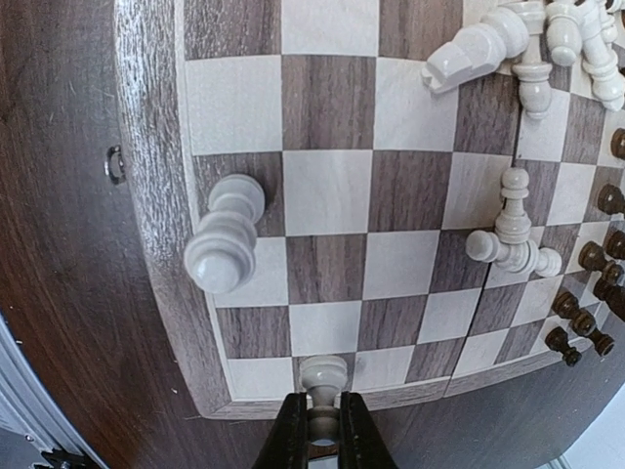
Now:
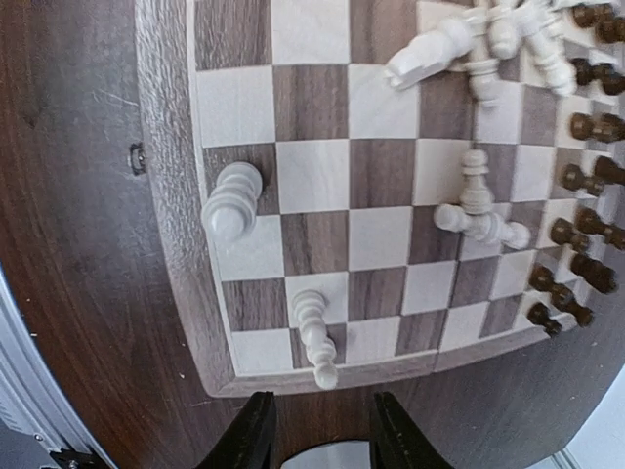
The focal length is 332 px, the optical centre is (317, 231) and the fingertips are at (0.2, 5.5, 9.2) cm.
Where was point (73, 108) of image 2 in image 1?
[48, 102]
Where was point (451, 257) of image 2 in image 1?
[475, 285]
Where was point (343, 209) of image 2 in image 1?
[360, 232]
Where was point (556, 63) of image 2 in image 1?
[611, 74]
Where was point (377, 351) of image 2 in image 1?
[386, 379]
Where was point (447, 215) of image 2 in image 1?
[482, 244]
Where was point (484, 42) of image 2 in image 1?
[540, 43]
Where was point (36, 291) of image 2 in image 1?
[19, 299]
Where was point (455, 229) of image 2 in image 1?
[488, 259]
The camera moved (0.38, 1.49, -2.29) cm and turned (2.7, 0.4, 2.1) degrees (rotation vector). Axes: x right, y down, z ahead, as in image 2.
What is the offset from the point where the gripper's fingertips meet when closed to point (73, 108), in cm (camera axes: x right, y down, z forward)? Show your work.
Same point in image 1: (48, 102)
Lens distortion: too large to triangulate
Depth ≈ 12.7 cm
Right of the camera ≈ -12.2 cm
Down from the camera ≈ -6.2 cm
Offset = (right, down, depth) − fingertips = (-12.2, -6.2, 12.7) − (0.2, 5.5, 9.2) = (-12.4, -11.7, 3.5) cm
Between the fingers? no
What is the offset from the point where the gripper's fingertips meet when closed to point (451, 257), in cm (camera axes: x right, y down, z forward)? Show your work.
Same point in image 1: (475, 285)
Lens distortion: significant, but it mostly cancels in the depth
With the camera's turn undone = (475, 285) rotated by (-2.7, -0.4, -2.1) degrees = (476, 295)
Shift in y = 295 − 257 = 38 px
Pixels from centre = 295 − 231 = 64 px
Depth = (focal length × move down − pixels from centre × move ahead) / shift = (332 × 1.49 − 64 × (-2.29)) / 38 = (494.68 − (-146.56)) / 38 = 641.24 / 38 = 16.9 cm
Right of the camera ≈ 7.2 cm
Down from the camera ≈ 1.4 cm
Offset = (right, down, depth) − fingertips = (7.2, 1.4, 16.9) − (0.2, 5.5, 9.2) = (7.0, -4.1, 7.7) cm
Between the fingers? no
